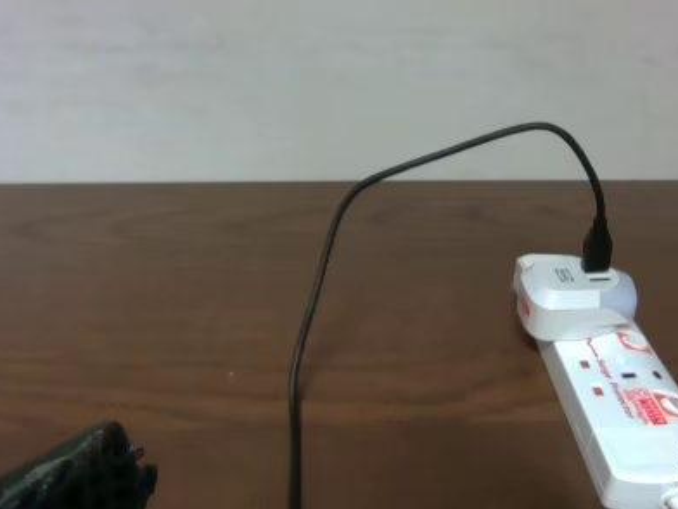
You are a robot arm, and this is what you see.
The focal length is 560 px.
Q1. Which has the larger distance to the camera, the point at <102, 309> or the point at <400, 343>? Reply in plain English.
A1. Between the point at <102, 309> and the point at <400, 343>, the object deeper in the scene is the point at <102, 309>.

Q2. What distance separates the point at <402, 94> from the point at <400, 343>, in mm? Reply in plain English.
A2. As the crow flies, the point at <402, 94> to the point at <400, 343> is 306 millimeters.

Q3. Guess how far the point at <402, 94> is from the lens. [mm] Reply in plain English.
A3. The photo places the point at <402, 94> at a depth of 579 millimeters.

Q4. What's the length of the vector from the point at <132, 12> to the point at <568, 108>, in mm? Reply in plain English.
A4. The vector from the point at <132, 12> to the point at <568, 108> has a length of 440 millimeters.

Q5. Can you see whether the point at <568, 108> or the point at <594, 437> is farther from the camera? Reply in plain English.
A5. When the point at <568, 108> and the point at <594, 437> are compared by camera distance, the farther is the point at <568, 108>.

